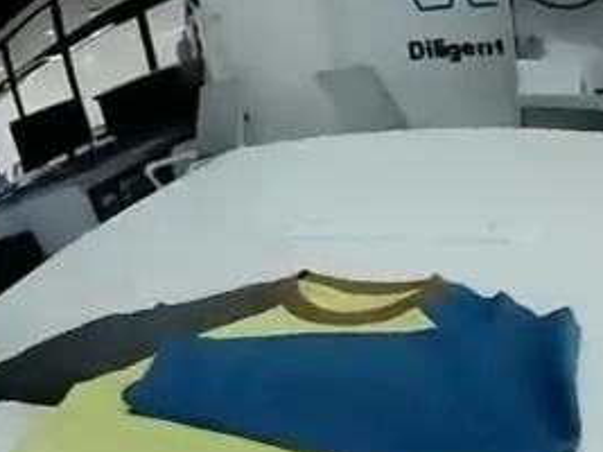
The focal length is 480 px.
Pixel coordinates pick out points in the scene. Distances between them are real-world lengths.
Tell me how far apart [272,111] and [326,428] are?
8.305ft

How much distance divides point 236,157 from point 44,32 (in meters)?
4.053

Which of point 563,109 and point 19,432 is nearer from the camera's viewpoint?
point 19,432

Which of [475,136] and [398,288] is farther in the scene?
[475,136]

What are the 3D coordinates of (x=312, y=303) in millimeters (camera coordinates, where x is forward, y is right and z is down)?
(381, 9, 63)

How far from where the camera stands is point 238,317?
1.277ft

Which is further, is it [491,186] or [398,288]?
[491,186]

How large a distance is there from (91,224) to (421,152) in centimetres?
182.2

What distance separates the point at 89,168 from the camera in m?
2.266

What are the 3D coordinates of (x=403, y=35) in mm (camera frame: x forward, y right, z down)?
(2495, 534, -1102)

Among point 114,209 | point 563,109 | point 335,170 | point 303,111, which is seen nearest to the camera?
point 335,170

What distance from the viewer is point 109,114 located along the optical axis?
3.673 metres

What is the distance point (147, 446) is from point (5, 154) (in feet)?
18.224

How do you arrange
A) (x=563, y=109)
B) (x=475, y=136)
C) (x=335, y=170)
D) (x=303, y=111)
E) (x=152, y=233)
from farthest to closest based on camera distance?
(x=303, y=111)
(x=563, y=109)
(x=475, y=136)
(x=335, y=170)
(x=152, y=233)

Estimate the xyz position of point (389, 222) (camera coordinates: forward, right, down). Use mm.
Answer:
(531, 98, -5)

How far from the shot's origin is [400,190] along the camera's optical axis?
2.086 ft

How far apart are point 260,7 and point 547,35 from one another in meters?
1.499

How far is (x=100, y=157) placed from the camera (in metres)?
2.503

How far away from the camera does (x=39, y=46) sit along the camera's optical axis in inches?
157.97

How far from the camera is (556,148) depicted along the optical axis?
75.6 centimetres

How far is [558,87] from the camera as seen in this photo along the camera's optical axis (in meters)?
1.738

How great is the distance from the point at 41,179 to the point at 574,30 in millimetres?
2943

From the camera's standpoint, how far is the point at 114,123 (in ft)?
12.027
